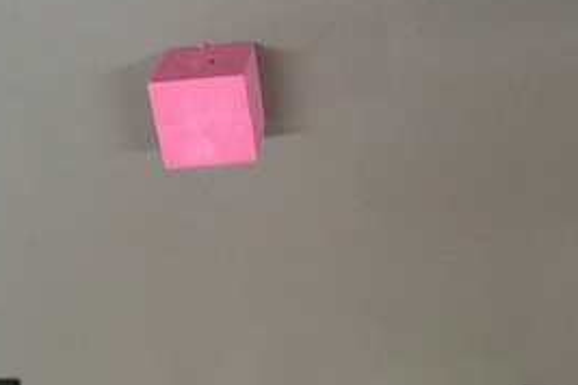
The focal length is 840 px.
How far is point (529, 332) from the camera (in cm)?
65.0
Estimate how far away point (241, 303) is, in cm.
64.4
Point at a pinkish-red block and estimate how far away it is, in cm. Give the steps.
Location: (204, 87)
Opposite edges: (201, 46), (212, 164)
Size in pixels = √((212 − 201)² + (164 − 46)²) = 119 px
True size ≈ 7.8 cm
Distance = focal length × true size ÷ size in pixels = 840 × 7.8 ÷ 119 = 55.1 cm
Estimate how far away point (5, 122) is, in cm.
58.4
